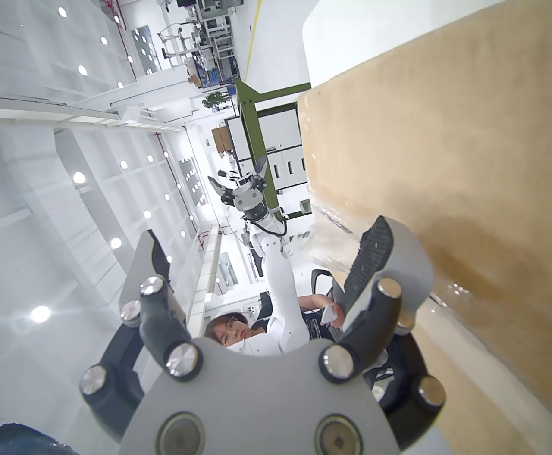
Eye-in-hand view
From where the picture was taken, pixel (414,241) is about 0.081 meters away.
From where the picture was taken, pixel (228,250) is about 6.707 meters away.
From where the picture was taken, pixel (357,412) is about 0.046 meters away.
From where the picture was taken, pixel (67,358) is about 3.071 meters away.
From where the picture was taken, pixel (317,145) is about 0.195 meters away.
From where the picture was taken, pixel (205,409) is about 0.045 meters away.
